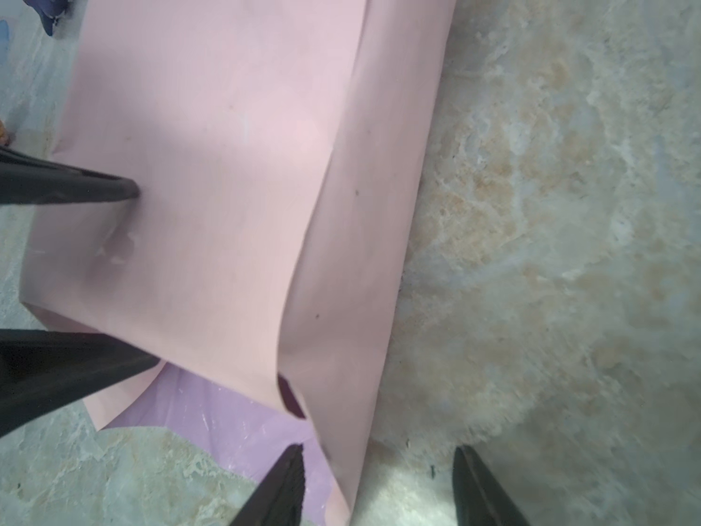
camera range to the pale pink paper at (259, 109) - 0.087 meters
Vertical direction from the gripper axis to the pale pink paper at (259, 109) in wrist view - Up
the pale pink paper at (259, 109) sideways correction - Left by 0.031 meters
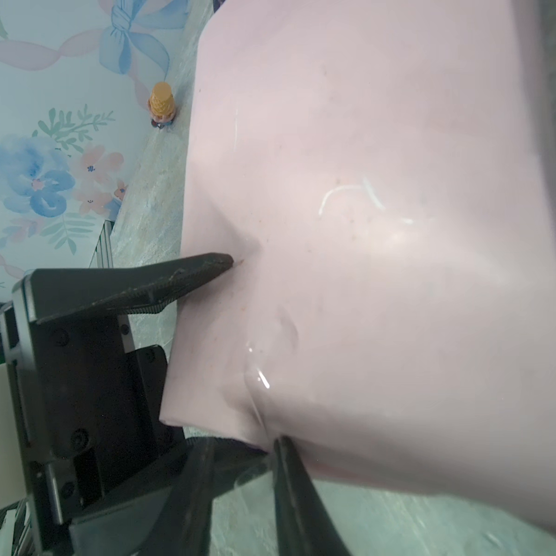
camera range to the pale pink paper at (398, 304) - 0.064 meters
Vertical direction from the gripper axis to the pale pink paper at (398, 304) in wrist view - Up
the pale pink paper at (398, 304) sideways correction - Right by 0.033 meters
